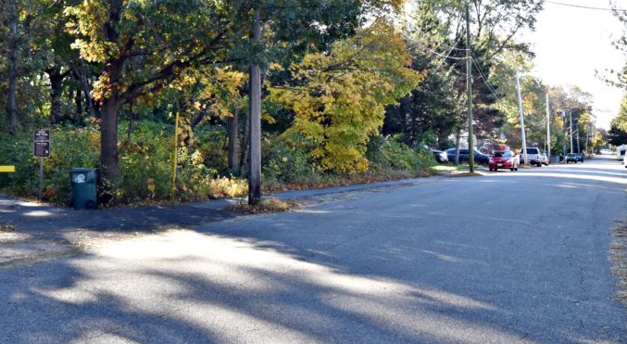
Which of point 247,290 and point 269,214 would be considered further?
point 269,214

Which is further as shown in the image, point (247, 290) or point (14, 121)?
point (14, 121)

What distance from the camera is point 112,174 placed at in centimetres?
1767

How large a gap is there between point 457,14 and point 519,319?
49.5 metres

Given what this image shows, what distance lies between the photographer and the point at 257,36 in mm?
16759

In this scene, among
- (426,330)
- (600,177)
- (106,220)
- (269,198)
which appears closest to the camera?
(426,330)

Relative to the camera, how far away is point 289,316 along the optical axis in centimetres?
641

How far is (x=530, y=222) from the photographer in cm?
1364

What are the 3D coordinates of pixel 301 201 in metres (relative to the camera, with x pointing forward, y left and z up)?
(20.04, 0.30, -0.80)

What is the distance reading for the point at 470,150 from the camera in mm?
44786

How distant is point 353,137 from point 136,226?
54.9 feet

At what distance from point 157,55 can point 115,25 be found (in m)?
1.10

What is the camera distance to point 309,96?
28.8 m

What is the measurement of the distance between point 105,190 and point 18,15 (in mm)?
13419

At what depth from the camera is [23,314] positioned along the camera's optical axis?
6665 millimetres

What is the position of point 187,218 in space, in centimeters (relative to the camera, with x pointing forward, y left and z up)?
(1522, 253, -93)

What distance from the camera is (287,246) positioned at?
10741mm

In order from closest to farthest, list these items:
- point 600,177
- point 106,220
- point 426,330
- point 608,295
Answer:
point 426,330 < point 608,295 < point 106,220 < point 600,177

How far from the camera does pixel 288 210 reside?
1760 centimetres

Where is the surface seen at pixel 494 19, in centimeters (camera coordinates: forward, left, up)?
(5457, -1401, 1187)

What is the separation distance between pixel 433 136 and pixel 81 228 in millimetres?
37758

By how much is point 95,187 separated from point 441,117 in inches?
1336
